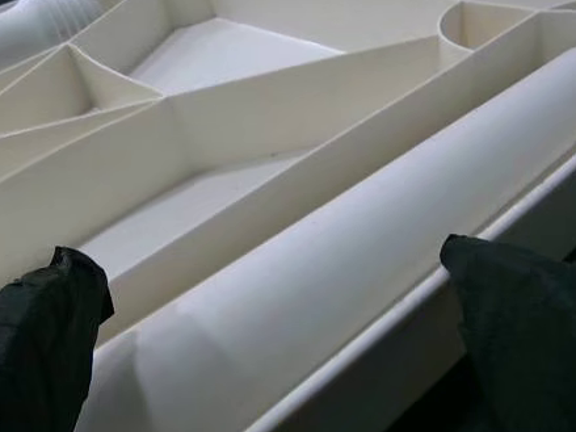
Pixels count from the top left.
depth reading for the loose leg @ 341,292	4.1 inches
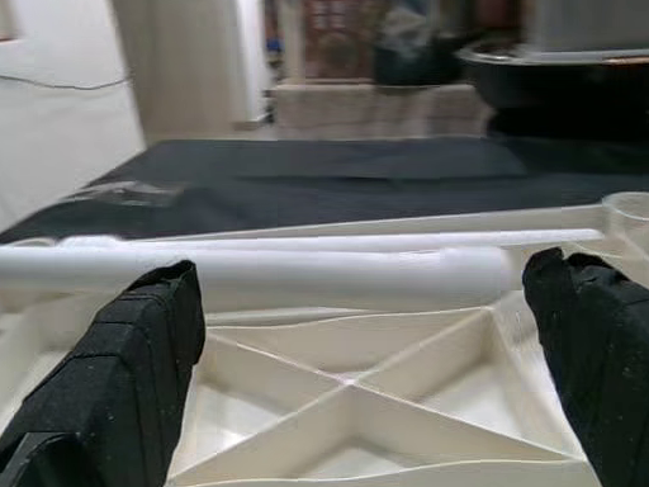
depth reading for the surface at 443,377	8.6 inches
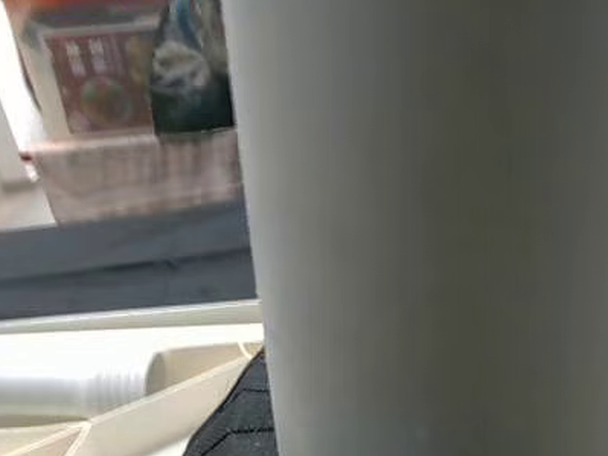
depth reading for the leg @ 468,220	1.7 inches
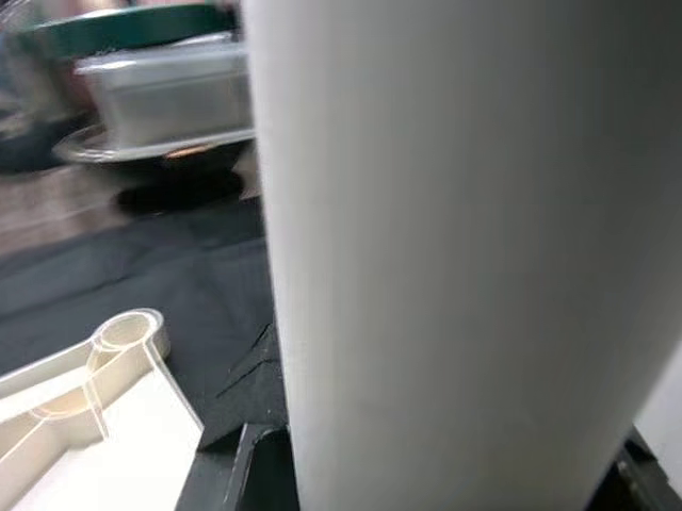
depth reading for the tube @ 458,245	1.7 inches
